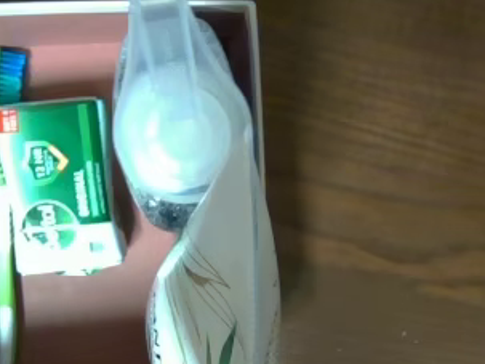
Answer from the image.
Panning which way, right or left, would be a mistake if you want the green Dettol soap centred in the shot?
Answer: right
Viewed in portrait after a clockwise quarter-turn, does the green Dettol soap lie toward the top or bottom?
Answer: top
